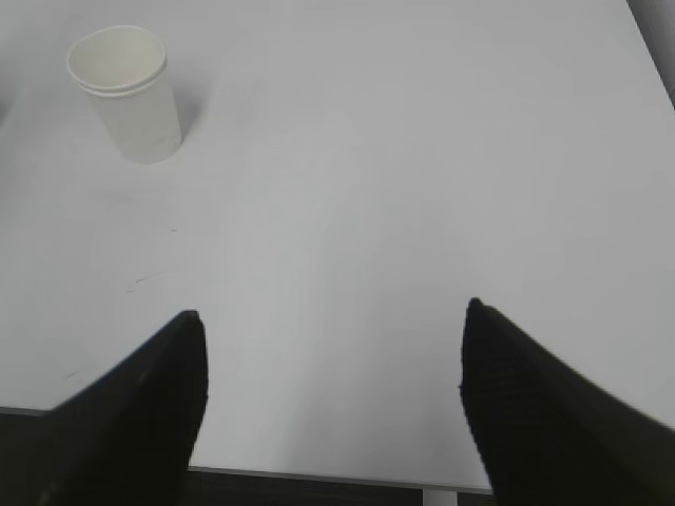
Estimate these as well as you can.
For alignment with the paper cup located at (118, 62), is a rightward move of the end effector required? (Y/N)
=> N
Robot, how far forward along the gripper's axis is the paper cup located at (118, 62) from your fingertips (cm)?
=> 34.1 cm
